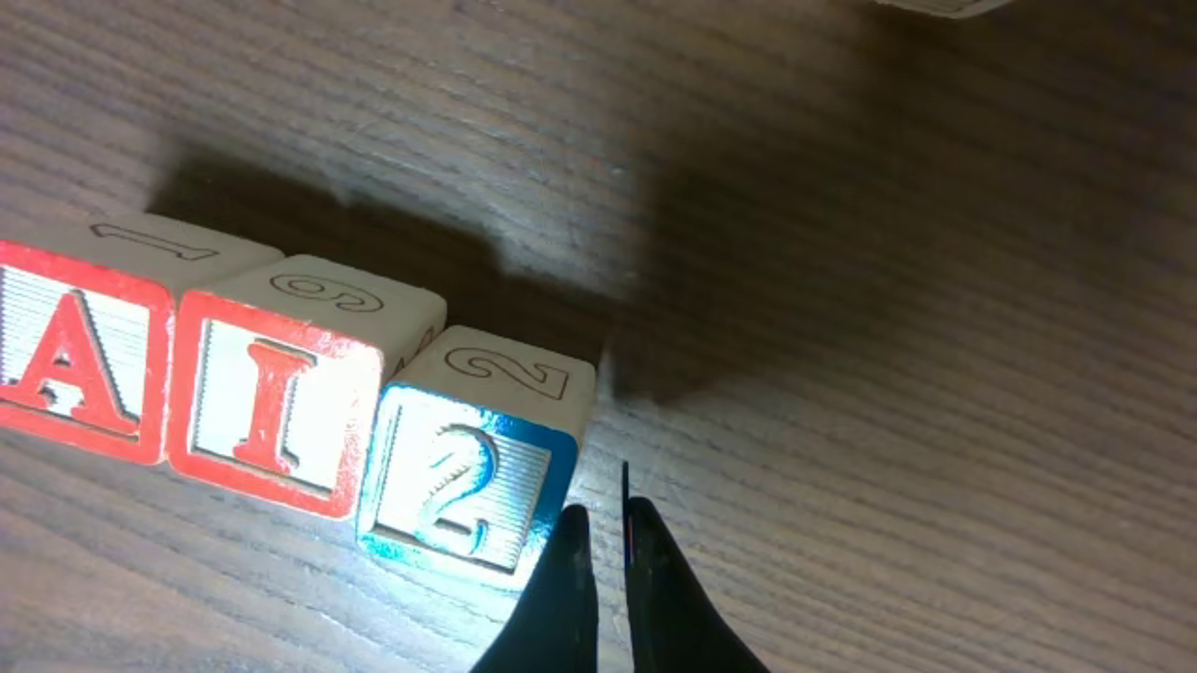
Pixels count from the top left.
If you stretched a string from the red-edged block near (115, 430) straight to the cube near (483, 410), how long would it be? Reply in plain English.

~5.7 centimetres

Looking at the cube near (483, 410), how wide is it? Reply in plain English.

Maybe 2.9 centimetres.

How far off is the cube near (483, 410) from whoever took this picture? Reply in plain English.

Looks like 8.6 centimetres.

